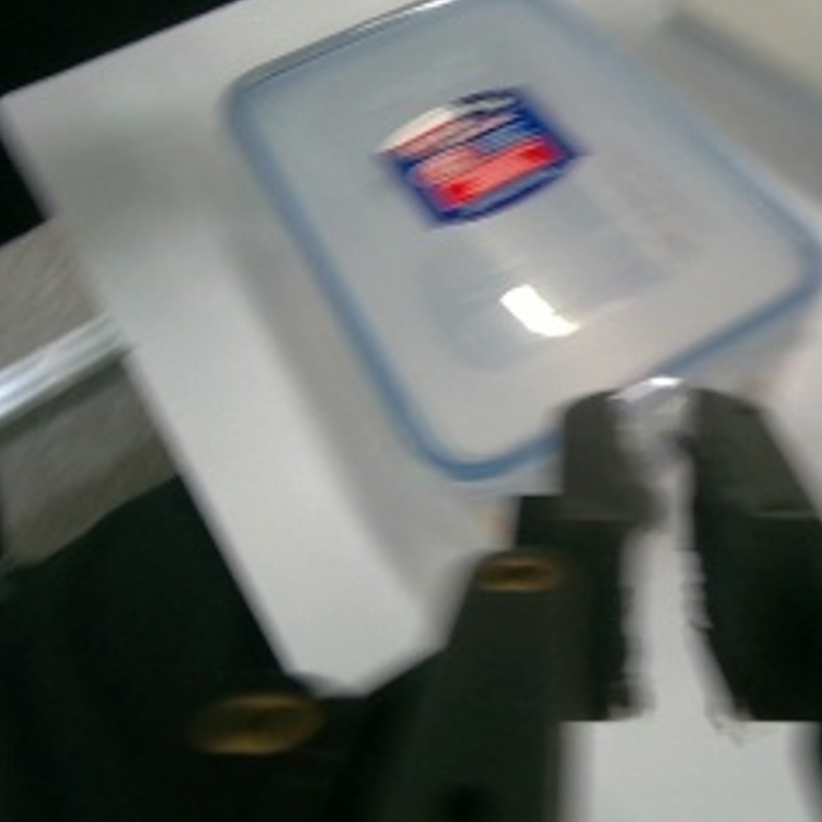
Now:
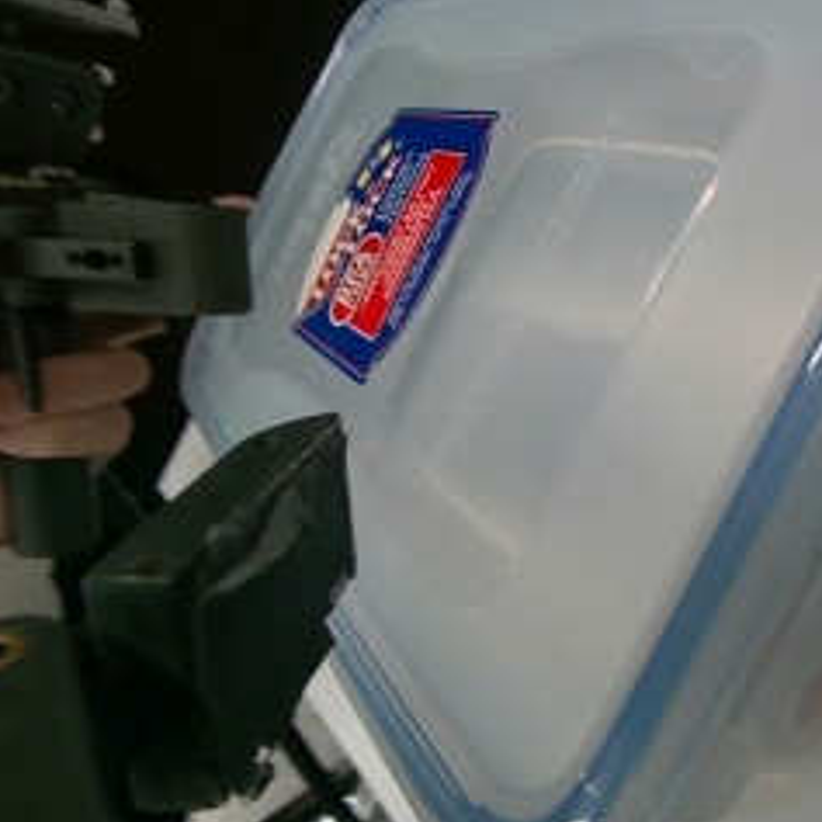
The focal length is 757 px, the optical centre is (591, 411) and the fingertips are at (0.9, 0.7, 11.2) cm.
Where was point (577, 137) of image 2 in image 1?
[613, 208]
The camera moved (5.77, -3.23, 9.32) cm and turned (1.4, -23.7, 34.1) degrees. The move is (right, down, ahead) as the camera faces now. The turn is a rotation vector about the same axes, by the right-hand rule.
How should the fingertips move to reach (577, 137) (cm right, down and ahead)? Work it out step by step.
Match in image 1: (613, 208)
Lens distortion: small
With the camera's turn undone = (613, 208) rotated by (-1.4, 23.7, -34.1) degrees = (801, 143)
Parallax in x = 801 - 577 = 224 px
Pixels from centre = 801 - 591 = 210 px
Depth = (focal length * move right - pixels from centre * move ahead) / parallax = (757 * 5.77 - 210 * 9.32) / 224 = (4367.89 - 1957.2) / 224 = 2410.69 / 224 = 10.8 cm
Right of the camera = (x - centre x) * depth / focal length = (577 - 591) * 10.8 / 757 = -0.2 cm
Down from the camera = (y - centre y) * depth / focal length = (137 - 411) * 10.8 / 757 = -3.9 cm
From the fingertips = (right, down, depth) - fingertips = (-0.2, -3.9, 10.8) - (0.9, 0.7, 11.2) = (-1.1, -4.6, -0.4) cm
Between the fingers? no
